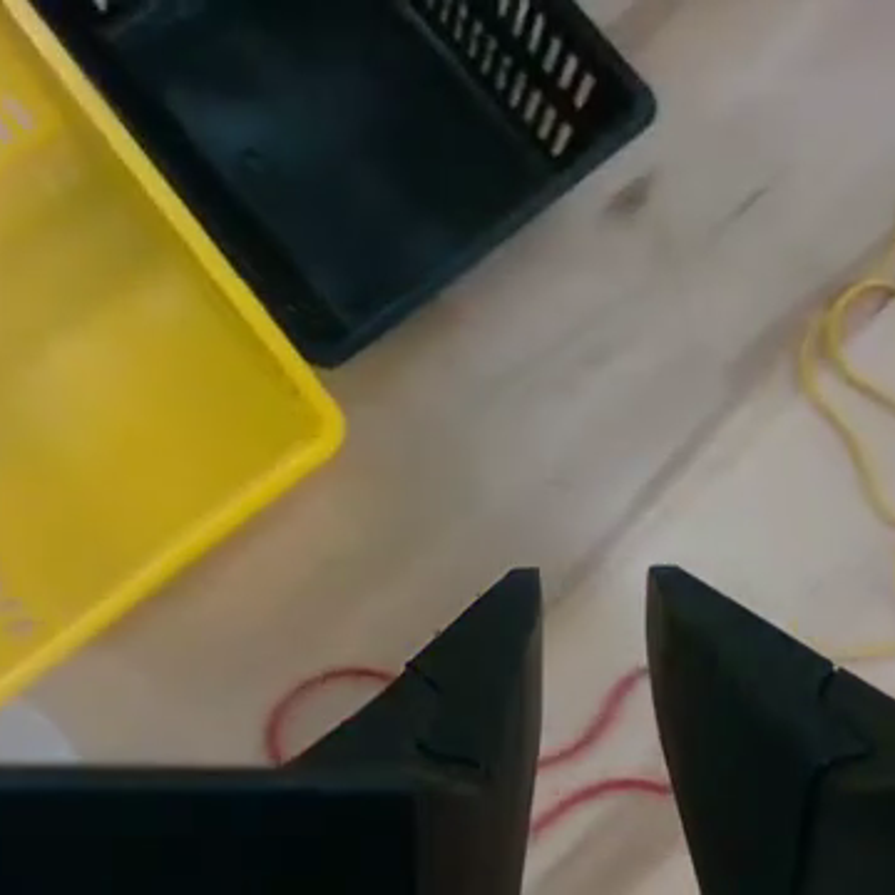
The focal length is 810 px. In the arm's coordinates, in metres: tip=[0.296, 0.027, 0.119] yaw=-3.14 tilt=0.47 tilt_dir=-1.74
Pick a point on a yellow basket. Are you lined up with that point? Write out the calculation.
Yellow basket: at (26, 399)
Where the gripper would land: (523, 569)
Offset right in the picture ≈ -0.144 m
Offset up in the picture ≈ 0.049 m
Picture right, in the arm's axes = (cos(yaw), sin(yaw)) = (cos(-3.14), sin(-3.14)) = (-1.000, -0.002)
Picture up, in the arm's axes = (-sin(yaw), cos(yaw)) = (0.002, -1.000)
Move = offset right × picture right + offset up × picture up = -0.144 × (-1.000, -0.002) + 0.049 × (0.002, -1.000) = (0.144, -0.049) m
Target = tip + move = (0.296, 0.027) + (0.144, -0.049) = (0.440, -0.022) m
Distance to move = √(0.144² + (-0.049)²) = 0.152 m
Lined up (within 0.02 m)? 0.152 ≥ 0.02, so no
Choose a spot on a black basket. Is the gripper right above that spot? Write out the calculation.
Black basket: at (366, 128)
Where the gripper would land: (523, 569)
Offset right in the picture ≈ -0.049 m
Offset up in the picture ≈ 0.136 m
Picture right, in the arm's axes = (cos(yaw), sin(yaw)) = (cos(-3.14), sin(-3.14)) = (-1.000, -0.002)
Picture up, in the arm's axes = (-sin(yaw), cos(yaw)) = (0.002, -1.000)
Move = offset right × picture right + offset up × picture up = -0.049 × (-1.000, -0.002) + 0.136 × (0.002, -1.000) = (0.049, -0.136) m
Target = tip + move = (0.296, 0.027) + (0.049, -0.136) = (0.345, -0.109) m
Distance to move = √(0.049² + (-0.136)²) = 0.145 m
Lined up (within 0.02 m)? 0.145 ≥ 0.02, so no
